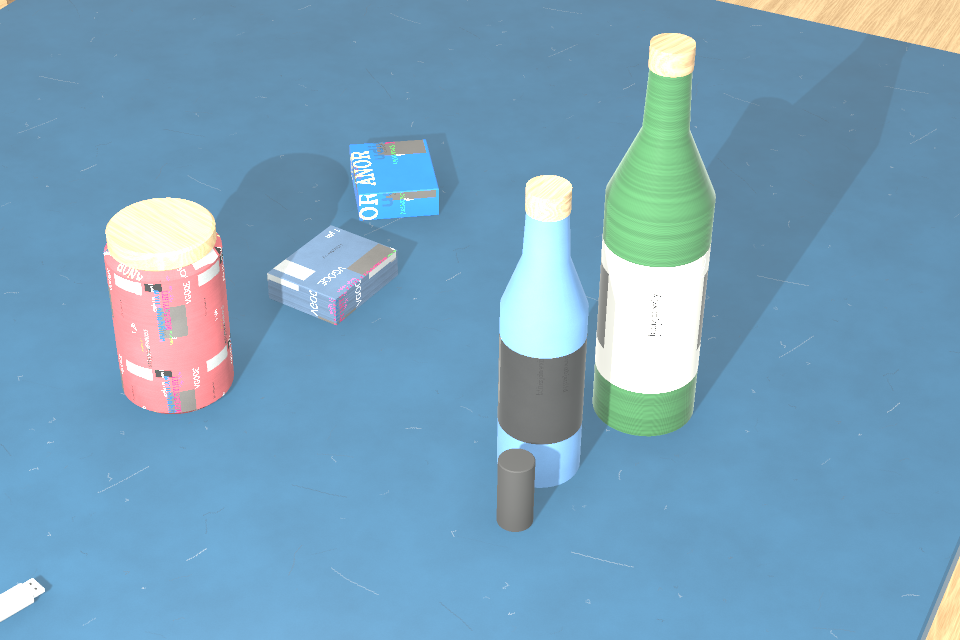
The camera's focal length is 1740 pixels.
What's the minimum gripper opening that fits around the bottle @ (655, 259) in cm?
7.4 cm

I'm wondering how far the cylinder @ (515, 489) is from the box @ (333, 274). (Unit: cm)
30.8 cm

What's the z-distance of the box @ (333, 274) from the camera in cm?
140.0 cm

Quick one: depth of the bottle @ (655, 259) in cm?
118.9 cm

